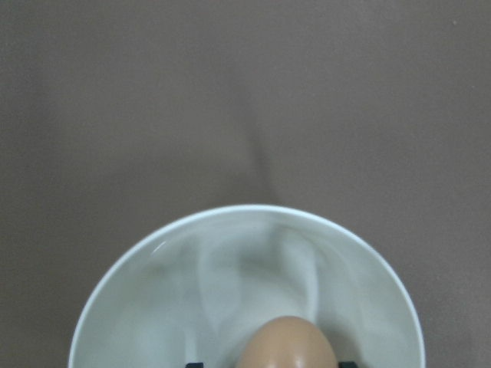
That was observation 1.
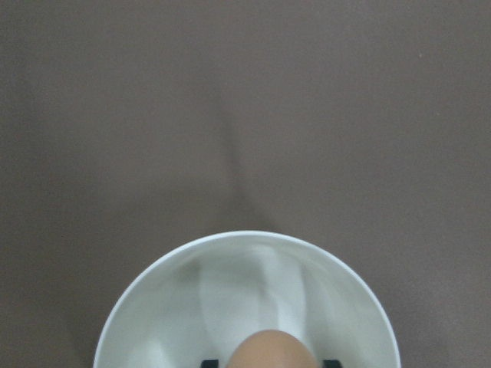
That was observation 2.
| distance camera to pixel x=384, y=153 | 0.187 meters |
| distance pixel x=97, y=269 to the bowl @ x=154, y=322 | 0.040 meters |
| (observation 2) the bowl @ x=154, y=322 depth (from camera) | 0.173 meters |
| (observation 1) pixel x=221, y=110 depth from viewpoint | 0.167 meters |
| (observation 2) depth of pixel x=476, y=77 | 0.189 meters |
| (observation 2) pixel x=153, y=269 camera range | 0.165 meters |
